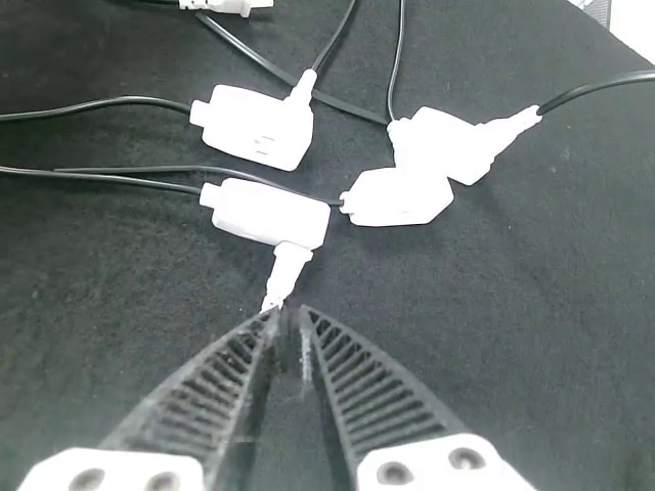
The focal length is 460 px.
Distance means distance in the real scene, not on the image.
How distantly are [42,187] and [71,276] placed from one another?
0.039 m

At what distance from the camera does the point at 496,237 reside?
27.0 cm

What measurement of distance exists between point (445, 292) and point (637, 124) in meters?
0.230

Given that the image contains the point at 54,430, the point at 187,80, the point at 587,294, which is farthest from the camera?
the point at 587,294

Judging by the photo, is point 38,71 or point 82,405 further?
point 38,71

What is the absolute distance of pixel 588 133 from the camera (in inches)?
12.83

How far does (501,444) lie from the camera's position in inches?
9.17

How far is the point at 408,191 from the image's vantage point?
218mm

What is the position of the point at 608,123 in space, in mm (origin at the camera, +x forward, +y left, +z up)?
(337, -207, 84)

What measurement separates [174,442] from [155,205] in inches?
5.49

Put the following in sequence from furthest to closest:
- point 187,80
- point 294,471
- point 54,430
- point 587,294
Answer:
point 587,294 > point 187,80 > point 294,471 > point 54,430

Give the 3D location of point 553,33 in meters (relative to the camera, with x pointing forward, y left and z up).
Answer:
(0.345, -0.171, 0.152)

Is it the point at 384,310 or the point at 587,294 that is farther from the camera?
the point at 587,294

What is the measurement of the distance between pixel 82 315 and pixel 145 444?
0.118m

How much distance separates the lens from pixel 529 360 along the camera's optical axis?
0.831 ft

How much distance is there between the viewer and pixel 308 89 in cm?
23.3

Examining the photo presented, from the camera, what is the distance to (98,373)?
0.591ft

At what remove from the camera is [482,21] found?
319 millimetres

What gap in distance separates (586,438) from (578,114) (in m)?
0.213

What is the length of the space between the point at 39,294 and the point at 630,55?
1.447 ft

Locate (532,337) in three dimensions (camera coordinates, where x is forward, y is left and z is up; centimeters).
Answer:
(25.8, -11.7, -5.4)

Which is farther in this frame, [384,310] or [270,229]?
[384,310]

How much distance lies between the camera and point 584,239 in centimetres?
29.4
